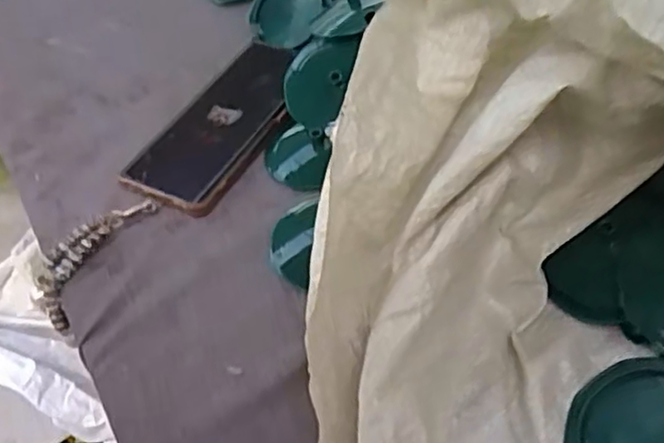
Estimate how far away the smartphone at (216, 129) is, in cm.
47.7
